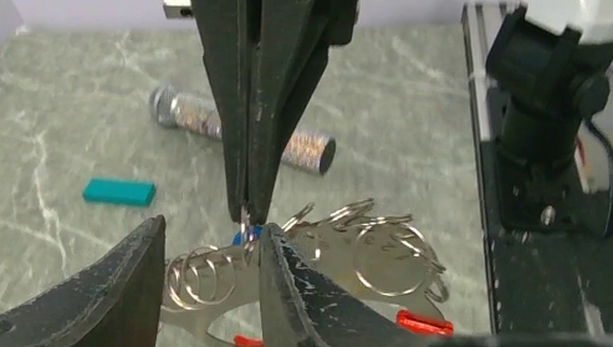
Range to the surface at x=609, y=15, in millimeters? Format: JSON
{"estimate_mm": 421}
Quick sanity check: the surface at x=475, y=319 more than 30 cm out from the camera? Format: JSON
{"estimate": true}
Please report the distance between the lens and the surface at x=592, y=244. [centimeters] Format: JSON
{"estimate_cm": 48}
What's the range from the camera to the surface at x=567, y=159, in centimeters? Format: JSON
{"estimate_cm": 53}
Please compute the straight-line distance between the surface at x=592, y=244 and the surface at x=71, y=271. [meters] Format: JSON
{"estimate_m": 0.46}
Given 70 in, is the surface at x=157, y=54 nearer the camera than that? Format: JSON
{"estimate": true}
